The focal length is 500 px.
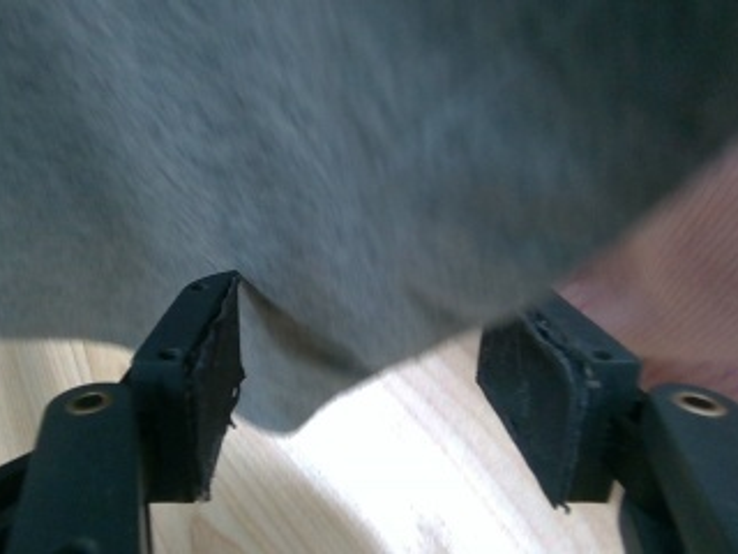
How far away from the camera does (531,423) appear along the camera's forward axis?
8.7cm

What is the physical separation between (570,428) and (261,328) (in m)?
0.074

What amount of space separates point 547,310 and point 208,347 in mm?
57

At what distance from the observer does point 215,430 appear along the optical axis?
0.277 ft

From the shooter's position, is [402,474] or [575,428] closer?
[575,428]

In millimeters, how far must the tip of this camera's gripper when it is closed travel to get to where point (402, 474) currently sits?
93

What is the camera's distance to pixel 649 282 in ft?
0.481

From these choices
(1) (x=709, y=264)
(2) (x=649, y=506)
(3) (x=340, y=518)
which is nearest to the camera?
(2) (x=649, y=506)

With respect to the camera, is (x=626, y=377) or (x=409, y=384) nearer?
(x=626, y=377)

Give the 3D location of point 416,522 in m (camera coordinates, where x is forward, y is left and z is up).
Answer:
(0.169, -0.015, -0.082)

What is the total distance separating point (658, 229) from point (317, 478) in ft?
0.434

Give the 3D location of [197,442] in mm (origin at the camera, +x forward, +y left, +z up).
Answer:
(73, 26, -25)

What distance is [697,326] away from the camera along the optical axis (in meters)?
0.142

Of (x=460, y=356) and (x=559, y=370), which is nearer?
(x=559, y=370)

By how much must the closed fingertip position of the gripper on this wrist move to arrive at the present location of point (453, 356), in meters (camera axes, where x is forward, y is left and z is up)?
(0.096, -0.036, -0.026)

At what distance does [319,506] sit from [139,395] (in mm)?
122

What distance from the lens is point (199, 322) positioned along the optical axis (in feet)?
0.270

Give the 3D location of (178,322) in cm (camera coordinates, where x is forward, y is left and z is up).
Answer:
(8.3, 3.3, -0.8)

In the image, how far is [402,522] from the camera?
0.554 ft

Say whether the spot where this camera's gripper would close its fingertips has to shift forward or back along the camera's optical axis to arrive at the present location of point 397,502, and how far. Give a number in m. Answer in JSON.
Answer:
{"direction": "forward", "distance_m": 0.061}

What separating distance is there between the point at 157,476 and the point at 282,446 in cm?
12.1

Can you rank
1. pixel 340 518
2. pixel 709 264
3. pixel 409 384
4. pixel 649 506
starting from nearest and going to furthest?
pixel 649 506 < pixel 709 264 < pixel 340 518 < pixel 409 384

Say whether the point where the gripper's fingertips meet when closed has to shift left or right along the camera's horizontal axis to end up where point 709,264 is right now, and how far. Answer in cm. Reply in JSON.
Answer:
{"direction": "right", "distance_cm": 8.4}

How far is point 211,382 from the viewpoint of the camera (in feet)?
0.266

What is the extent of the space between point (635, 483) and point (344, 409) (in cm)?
13.5

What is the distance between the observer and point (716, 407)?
0.224ft

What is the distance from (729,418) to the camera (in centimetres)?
6.6
